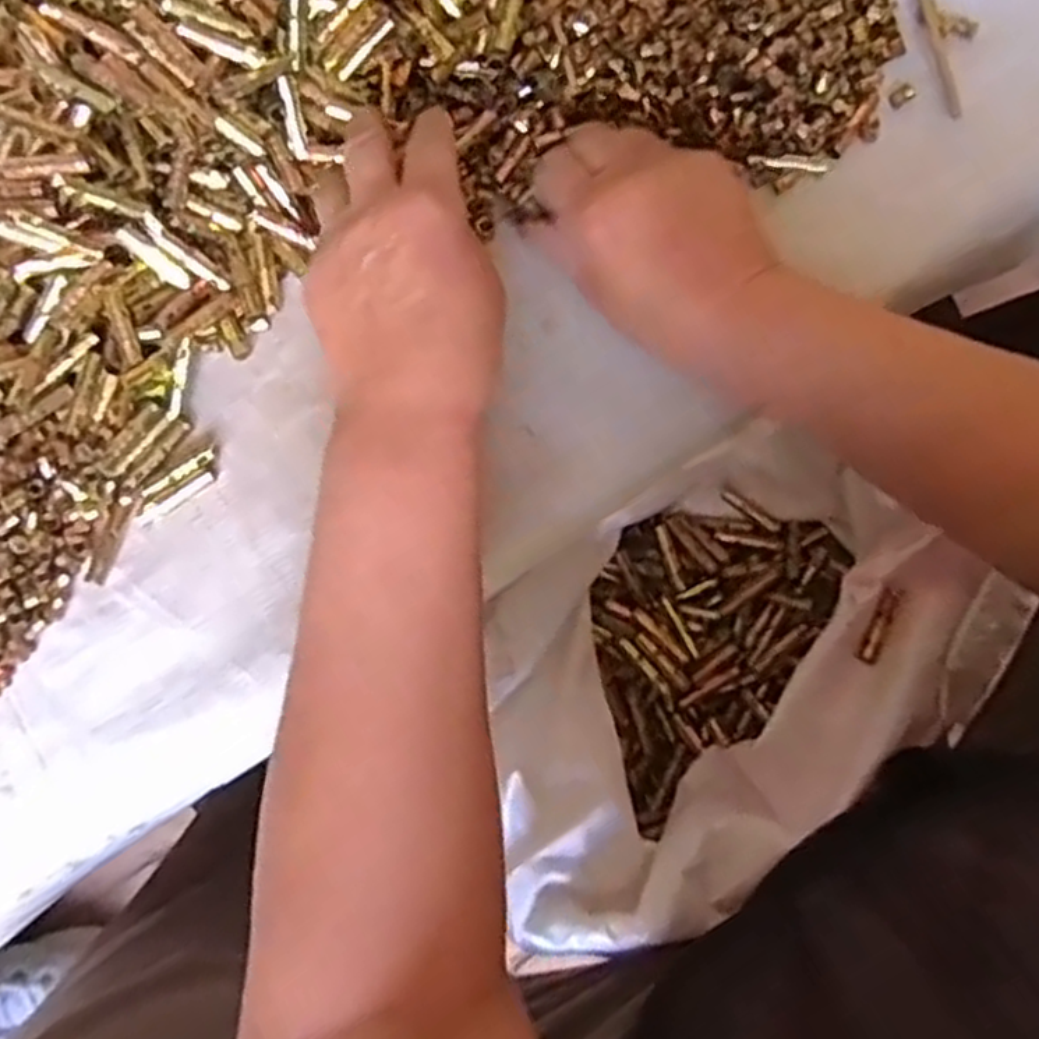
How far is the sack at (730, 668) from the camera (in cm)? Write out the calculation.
Endpoints: (515, 969), (1018, 586)
True span ≈ 34.6 cm
Span in the image = √((1018 - 515)² + (969 - 586)²) = 632 px
Focal length ≈ 980 px
Depth = focal length × true span / span in the image = 980 × 34.6 / 632 = 53.7 cm
